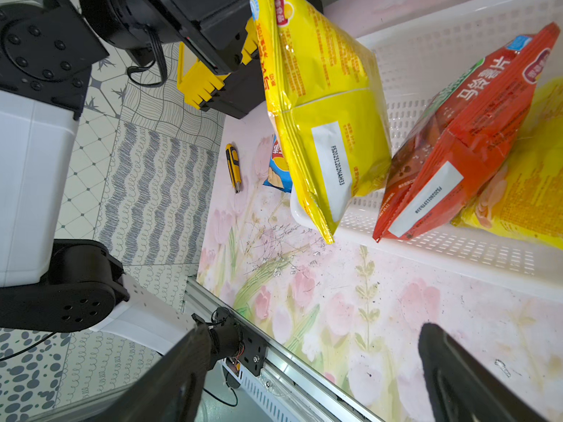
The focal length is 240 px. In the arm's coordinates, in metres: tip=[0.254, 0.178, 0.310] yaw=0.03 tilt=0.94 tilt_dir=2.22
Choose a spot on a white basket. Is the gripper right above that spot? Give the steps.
White basket: at (511, 11)
Spot straight below the gripper: (453, 289)
Error right in the image ~ 0.101 m
Error up in the image ~ 0.261 m
Image right, in the arm's axes = (cos(yaw), sin(yaw)) = (cos(0.03), sin(0.03)) = (1.000, 0.030)
Image up, in the arm's axes = (-sin(yaw), cos(yaw)) = (-0.030, 1.000)
Move = error right * image right + error up * image up = 0.101 * (1.000, 0.030) + 0.261 * (-0.030, 1.000) = (0.093, 0.264) m
New position = tip + move = (0.254, 0.178) + (0.093, 0.264) = (0.347, 0.442) m
Distance to move = sqrt(0.093**2 + 0.264**2) = 0.280 m
Lined up (within 0.02 m)? 0.280 >= 0.02, so no
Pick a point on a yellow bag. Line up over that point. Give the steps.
Yellow bag: at (323, 86)
Spot straight below the gripper: (453, 289)
Error right in the image ~ -0.018 m
Error up in the image ~ 0.136 m
Image right, in the arm's axes = (cos(yaw), sin(yaw)) = (cos(0.03), sin(0.03)) = (1.000, 0.030)
Image up, in the arm's axes = (-sin(yaw), cos(yaw)) = (-0.030, 1.000)
Move = error right * image right + error up * image up = -0.018 * (1.000, 0.030) + 0.136 * (-0.030, 1.000) = (-0.022, 0.135) m
New position = tip + move = (0.254, 0.178) + (-0.022, 0.135) = (0.232, 0.313) m
Distance to move = sqrt((-0.022)**2 + 0.135**2) = 0.137 m
Lined up to begin with (within 0.02 m)? 0.137 >= 0.02, so no
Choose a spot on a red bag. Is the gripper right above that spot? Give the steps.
Red bag: at (453, 151)
Spot straight below the gripper: (453, 289)
Error right in the image ~ 0.043 m
Error up in the image ~ 0.104 m
Image right, in the arm's axes = (cos(yaw), sin(yaw)) = (cos(0.03), sin(0.03)) = (1.000, 0.030)
Image up, in the arm's axes = (-sin(yaw), cos(yaw)) = (-0.030, 1.000)
Move = error right * image right + error up * image up = 0.043 * (1.000, 0.030) + 0.104 * (-0.030, 1.000) = (0.040, 0.105) m
New position = tip + move = (0.254, 0.178) + (0.040, 0.105) = (0.294, 0.283) m
Distance to move = sqrt(0.040**2 + 0.105**2) = 0.112 m
Lined up (within 0.02 m)? 0.112 >= 0.02, so no
